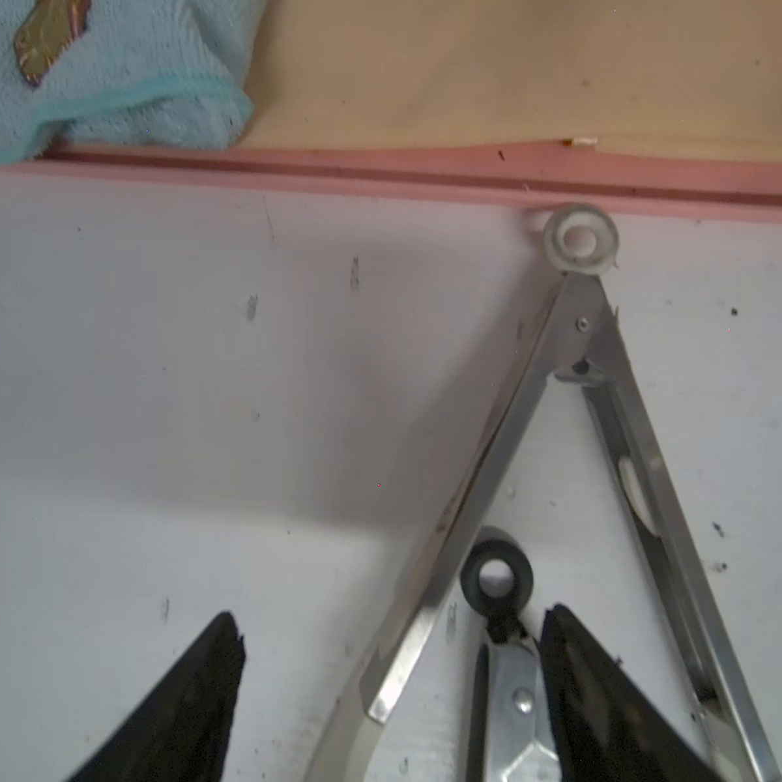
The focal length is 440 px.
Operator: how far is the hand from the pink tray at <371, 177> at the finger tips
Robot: ~5.5 in
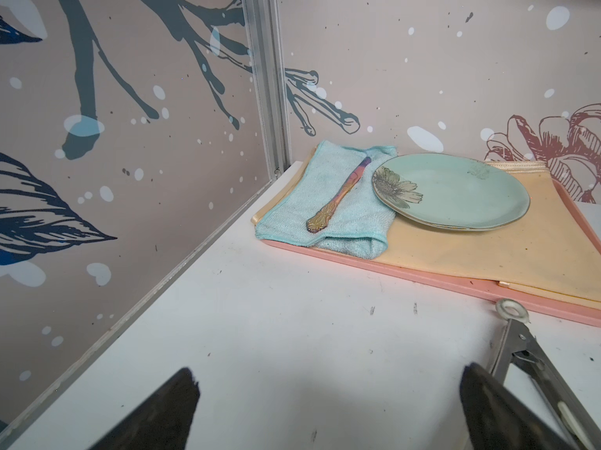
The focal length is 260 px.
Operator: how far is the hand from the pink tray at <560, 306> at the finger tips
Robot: ~9.8 in
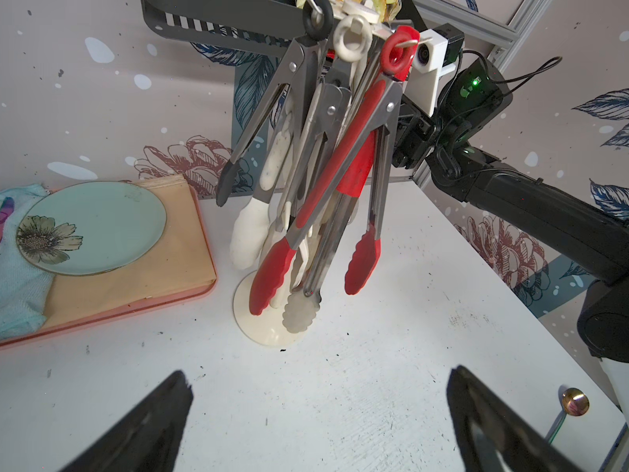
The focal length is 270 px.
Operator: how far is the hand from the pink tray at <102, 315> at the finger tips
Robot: ~16.4 in
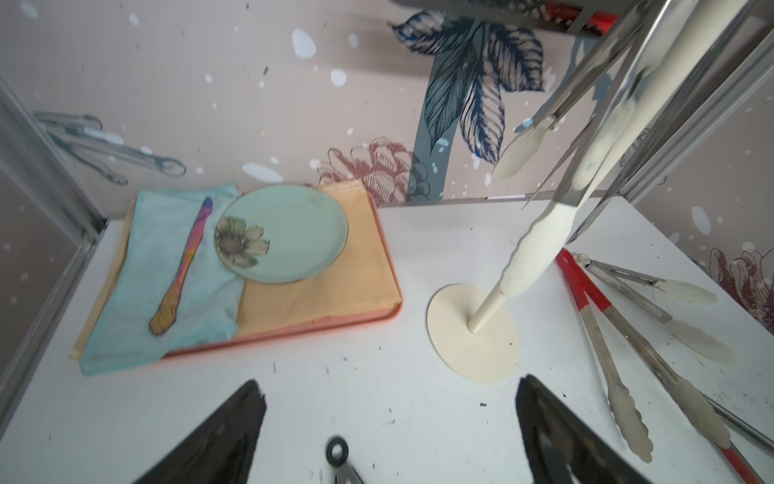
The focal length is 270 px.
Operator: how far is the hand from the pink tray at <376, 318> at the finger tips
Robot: ~11.6 in
